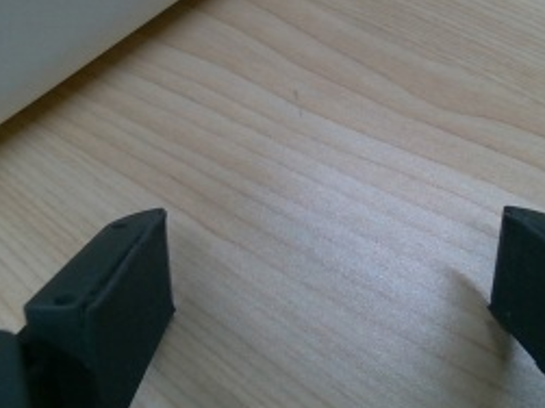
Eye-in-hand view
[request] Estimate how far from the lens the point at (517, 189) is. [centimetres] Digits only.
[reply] 12.2
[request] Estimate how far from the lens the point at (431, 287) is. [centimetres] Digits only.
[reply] 10.9
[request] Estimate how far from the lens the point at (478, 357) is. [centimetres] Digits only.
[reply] 10.1
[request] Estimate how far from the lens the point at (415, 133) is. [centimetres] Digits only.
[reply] 13.1
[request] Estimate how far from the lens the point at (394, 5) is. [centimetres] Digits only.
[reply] 15.8
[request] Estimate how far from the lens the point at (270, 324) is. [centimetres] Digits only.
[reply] 10.5
